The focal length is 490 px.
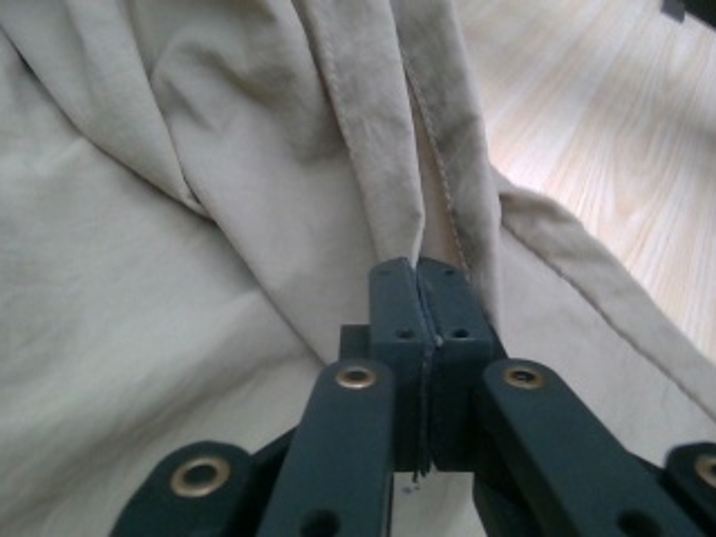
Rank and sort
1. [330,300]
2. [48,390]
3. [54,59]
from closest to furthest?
[48,390], [330,300], [54,59]

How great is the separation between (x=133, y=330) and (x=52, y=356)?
1.12 inches

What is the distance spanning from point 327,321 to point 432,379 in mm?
40

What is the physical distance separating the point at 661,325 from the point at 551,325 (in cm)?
4.1

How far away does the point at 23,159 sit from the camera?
0.127 meters

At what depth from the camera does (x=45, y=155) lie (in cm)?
13.1

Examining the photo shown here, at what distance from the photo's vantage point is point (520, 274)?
169 mm

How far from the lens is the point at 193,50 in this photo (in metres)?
0.152

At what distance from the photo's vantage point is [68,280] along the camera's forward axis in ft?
0.395

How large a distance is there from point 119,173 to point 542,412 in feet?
0.417

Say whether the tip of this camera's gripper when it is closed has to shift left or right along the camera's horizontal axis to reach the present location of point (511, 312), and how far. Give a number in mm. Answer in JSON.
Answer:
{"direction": "right", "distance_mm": 39}

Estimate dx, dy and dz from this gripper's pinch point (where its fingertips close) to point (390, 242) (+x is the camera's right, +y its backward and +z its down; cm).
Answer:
(-0.2, -2.0, -1.5)

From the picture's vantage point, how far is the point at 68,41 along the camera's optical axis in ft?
0.504

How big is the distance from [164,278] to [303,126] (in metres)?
0.063

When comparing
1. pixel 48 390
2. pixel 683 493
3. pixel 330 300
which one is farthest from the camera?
pixel 330 300

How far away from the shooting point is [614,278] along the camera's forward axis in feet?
0.555

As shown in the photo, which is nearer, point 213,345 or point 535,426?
point 535,426

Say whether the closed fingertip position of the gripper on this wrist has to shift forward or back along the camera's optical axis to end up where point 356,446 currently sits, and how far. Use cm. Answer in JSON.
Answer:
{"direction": "back", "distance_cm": 5.6}

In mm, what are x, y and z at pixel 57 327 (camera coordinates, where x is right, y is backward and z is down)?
(-58, -94, 11)

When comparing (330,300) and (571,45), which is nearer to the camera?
(330,300)

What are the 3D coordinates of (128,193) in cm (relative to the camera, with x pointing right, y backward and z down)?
(-6.2, -13.3, -2.0)

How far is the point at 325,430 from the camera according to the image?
0.197 feet

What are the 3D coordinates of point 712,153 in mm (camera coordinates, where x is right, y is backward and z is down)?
(211, -284, -69)

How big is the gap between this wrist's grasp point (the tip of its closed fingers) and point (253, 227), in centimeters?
4.7

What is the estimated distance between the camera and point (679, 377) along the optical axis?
158 millimetres

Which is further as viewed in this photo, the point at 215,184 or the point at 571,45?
the point at 571,45

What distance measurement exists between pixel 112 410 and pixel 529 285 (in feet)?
0.428
